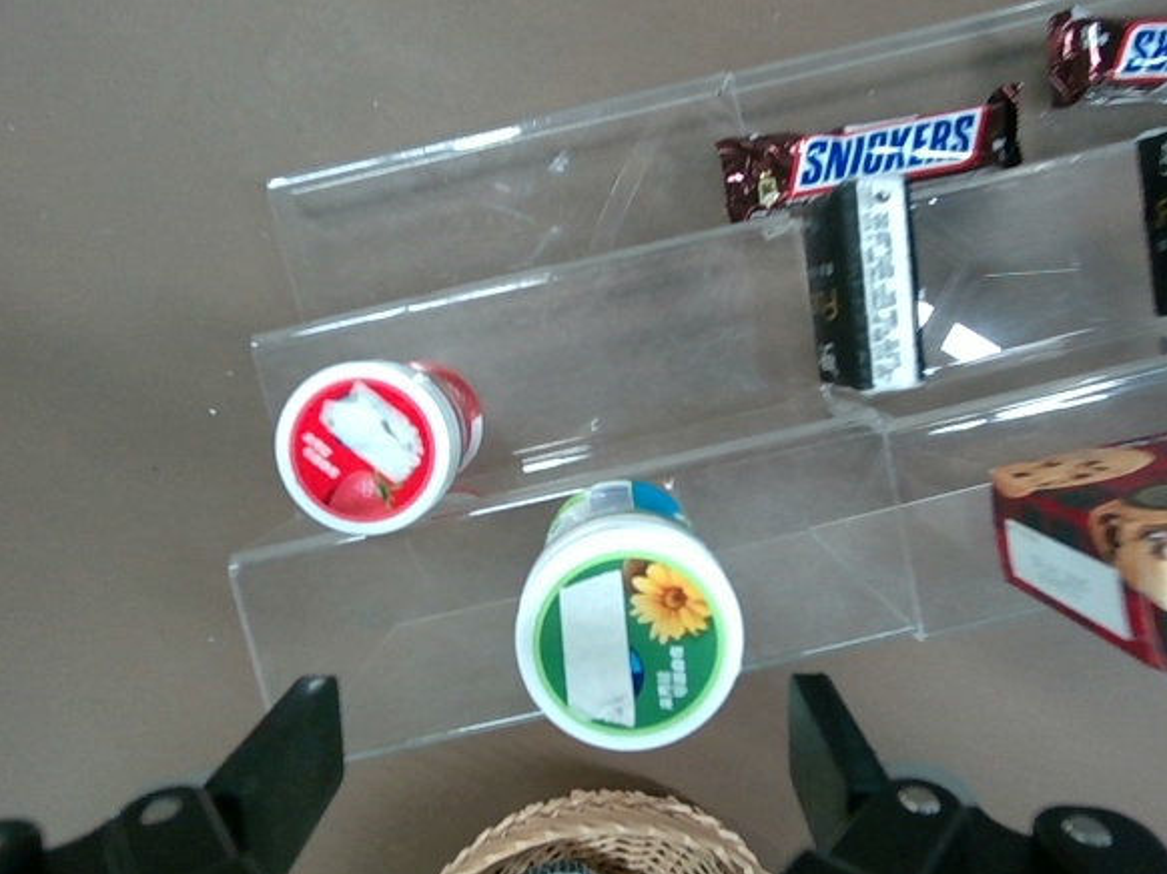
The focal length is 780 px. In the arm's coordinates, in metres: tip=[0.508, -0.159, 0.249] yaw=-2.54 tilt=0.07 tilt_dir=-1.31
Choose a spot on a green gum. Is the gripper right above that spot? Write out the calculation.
Green gum: at (628, 624)
Where the gripper would land: (573, 636)
Offset right in the picture ≈ 0.013 m
Offset up in the picture ≈ 0.002 m
Picture right, in the arm's axes = (cos(yaw), sin(yaw)) = (cos(-2.54), sin(-2.54)) = (-0.824, -0.566)
Picture up, in the arm's axes = (-sin(yaw), cos(yaw)) = (0.566, -0.824)
Move = offset right × picture right + offset up × picture up = 0.013 × (-0.824, -0.566) + 0.002 × (0.566, -0.824) = (-0.010, -0.009) m
Target = tip + move = (0.508, -0.159) + (-0.010, -0.009) = (0.498, -0.168) m
Distance to move = √((-0.010)² + (-0.009)²) = 0.013 m
Lined up (within 0.02 m)? 0.013 < 0.02, so yes
